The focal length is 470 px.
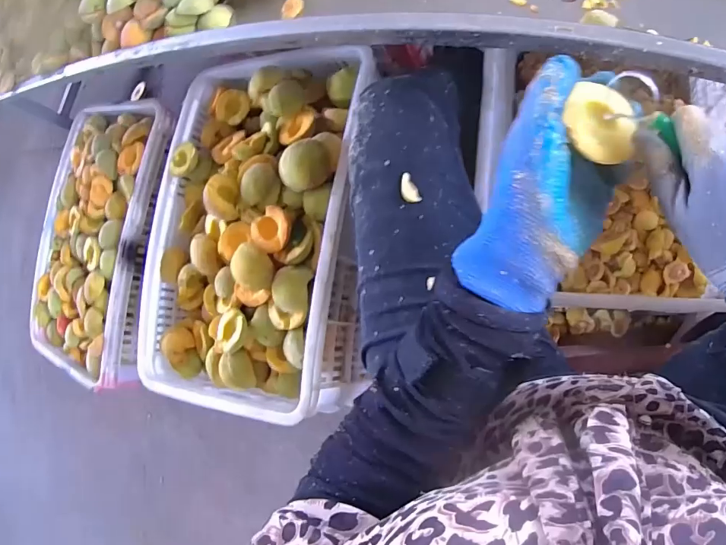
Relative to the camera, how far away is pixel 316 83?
2.200 feet

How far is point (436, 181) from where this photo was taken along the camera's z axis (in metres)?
0.431

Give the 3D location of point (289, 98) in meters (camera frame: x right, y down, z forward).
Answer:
(-0.119, -0.245, 0.645)

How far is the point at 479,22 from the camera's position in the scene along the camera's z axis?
37.8cm

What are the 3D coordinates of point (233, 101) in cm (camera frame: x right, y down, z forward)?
(-22.6, -26.7, 71.2)

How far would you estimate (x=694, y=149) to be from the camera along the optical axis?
206 mm

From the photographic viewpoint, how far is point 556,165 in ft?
0.768

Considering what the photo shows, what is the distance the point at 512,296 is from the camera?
9.83 inches

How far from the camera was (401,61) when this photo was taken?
2.624ft

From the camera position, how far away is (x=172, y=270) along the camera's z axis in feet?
2.344

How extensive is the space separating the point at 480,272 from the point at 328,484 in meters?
0.169

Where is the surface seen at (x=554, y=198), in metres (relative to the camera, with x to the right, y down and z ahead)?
(0.102, -0.041, 0.235)

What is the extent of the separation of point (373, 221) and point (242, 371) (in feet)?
1.101

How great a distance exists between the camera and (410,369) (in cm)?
27.3

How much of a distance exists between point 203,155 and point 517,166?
0.633 metres

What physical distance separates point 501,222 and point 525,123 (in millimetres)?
58
